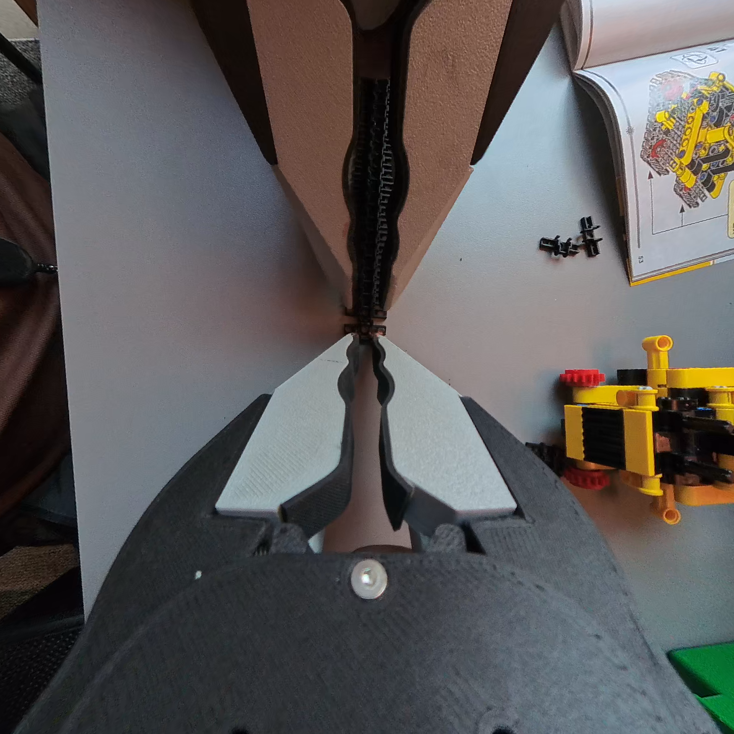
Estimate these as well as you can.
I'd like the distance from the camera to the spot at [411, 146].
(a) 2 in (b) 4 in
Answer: b
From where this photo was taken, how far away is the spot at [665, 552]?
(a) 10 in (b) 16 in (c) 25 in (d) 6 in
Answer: d
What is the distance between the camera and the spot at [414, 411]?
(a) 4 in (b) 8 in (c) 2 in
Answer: a
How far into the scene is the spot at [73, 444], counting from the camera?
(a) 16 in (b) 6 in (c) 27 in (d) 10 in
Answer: b
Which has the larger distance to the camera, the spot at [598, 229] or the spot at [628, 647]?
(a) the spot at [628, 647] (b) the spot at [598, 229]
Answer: b
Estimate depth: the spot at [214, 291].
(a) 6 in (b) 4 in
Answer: a
